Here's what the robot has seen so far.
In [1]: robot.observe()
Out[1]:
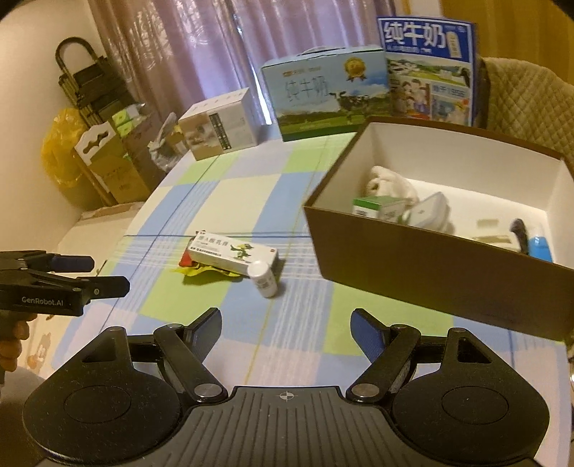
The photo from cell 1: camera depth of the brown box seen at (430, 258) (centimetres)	22
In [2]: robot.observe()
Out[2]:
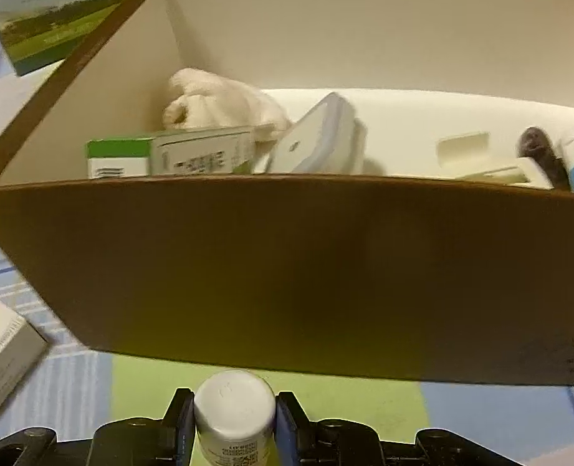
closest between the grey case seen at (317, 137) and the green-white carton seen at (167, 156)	green-white carton
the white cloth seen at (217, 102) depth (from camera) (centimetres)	28
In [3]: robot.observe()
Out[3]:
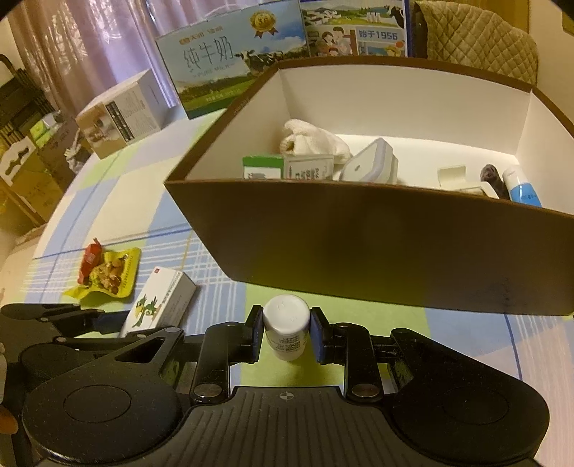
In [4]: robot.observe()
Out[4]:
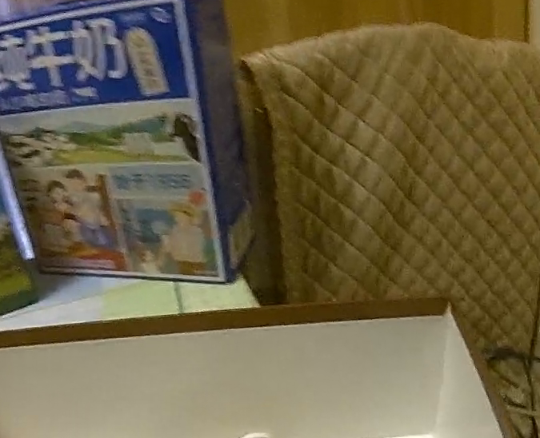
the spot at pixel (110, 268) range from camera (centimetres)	60
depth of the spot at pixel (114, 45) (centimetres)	48
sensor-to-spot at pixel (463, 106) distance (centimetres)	71
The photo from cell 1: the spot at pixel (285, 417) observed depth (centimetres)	5
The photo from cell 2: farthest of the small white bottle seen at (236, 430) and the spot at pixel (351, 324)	spot at pixel (351, 324)
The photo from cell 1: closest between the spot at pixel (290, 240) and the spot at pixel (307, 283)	spot at pixel (307, 283)
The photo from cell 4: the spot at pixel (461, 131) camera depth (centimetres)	72
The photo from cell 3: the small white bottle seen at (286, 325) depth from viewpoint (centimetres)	12
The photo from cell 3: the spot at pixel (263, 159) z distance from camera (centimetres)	16
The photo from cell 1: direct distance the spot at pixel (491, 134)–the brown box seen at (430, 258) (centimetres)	26
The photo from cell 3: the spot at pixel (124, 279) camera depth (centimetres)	26
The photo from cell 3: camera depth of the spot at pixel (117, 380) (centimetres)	5
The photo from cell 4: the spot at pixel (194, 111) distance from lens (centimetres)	50
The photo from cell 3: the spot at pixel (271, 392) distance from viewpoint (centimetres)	6
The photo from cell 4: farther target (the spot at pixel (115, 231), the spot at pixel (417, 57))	spot at pixel (417, 57)
